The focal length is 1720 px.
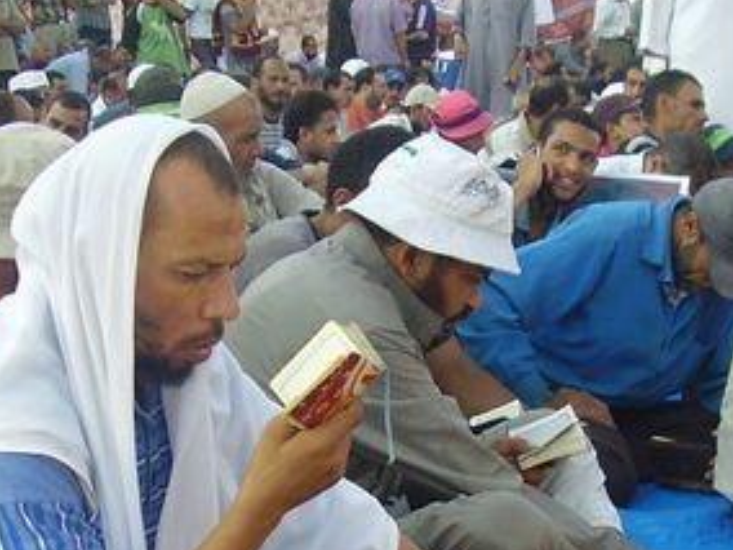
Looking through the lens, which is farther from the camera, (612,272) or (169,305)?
(612,272)

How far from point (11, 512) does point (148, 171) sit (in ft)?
1.69

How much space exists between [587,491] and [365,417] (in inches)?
26.8

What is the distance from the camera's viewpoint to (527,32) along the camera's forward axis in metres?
13.6

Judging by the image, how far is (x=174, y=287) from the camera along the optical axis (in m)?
2.48

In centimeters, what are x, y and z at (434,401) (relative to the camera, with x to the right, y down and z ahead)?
(15, 27, 366)

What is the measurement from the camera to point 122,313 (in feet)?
7.96

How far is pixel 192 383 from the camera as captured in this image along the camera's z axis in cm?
263

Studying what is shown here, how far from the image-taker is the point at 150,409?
8.67 ft

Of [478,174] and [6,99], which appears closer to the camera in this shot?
[478,174]

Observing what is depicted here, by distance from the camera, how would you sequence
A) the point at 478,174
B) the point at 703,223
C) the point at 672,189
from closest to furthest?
the point at 478,174
the point at 703,223
the point at 672,189

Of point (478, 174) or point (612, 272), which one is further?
point (612, 272)

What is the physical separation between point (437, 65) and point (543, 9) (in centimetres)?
166

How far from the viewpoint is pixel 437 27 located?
741 inches

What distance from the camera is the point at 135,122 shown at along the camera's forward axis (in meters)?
2.57

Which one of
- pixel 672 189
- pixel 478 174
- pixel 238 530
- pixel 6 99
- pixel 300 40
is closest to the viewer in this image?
pixel 238 530

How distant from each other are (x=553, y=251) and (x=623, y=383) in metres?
0.46

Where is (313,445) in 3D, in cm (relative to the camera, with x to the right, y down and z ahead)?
(-7, 24, 241)

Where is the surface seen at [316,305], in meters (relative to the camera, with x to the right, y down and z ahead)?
(-0.11, 0.07, 3.68)

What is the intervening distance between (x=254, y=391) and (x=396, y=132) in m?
2.53

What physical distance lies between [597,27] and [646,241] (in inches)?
569

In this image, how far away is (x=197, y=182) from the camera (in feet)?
8.16

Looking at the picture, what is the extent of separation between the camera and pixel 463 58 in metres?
14.1
